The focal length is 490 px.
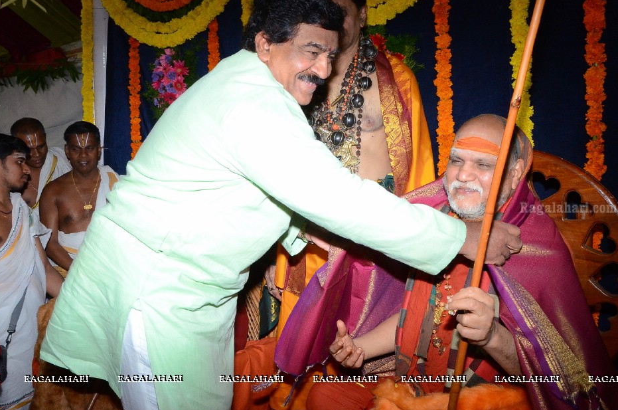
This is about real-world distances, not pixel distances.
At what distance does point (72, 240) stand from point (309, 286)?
9.77 ft

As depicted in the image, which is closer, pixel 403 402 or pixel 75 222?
pixel 403 402

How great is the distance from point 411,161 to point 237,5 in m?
2.99

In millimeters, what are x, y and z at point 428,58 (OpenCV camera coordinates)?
(974, -1201, 3984)

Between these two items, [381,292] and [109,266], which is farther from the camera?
[381,292]

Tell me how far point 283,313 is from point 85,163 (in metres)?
2.87

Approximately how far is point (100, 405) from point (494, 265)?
2.33 metres

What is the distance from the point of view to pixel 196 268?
1.66m

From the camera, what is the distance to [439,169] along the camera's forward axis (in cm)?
388

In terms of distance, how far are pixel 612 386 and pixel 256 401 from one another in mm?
1841

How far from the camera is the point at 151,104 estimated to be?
5.42m

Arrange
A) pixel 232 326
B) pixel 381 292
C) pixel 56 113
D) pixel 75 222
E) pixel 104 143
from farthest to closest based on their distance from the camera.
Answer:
pixel 56 113 > pixel 104 143 > pixel 75 222 > pixel 381 292 > pixel 232 326

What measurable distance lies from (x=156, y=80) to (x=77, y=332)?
13.1 feet

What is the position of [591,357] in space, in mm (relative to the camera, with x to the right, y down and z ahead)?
(1072, 579, 1916)

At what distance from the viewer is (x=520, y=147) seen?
219 centimetres

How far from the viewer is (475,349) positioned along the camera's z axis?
2151 millimetres

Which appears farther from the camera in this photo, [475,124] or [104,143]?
[104,143]

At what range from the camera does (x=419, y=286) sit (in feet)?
7.29

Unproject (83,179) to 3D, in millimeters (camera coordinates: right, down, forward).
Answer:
(-2181, -251, 4640)

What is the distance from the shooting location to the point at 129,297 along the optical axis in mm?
1642

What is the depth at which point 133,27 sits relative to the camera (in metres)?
5.20

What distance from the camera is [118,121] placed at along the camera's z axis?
18.2 ft

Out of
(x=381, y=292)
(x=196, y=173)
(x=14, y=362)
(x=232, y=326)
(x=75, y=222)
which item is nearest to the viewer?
(x=196, y=173)
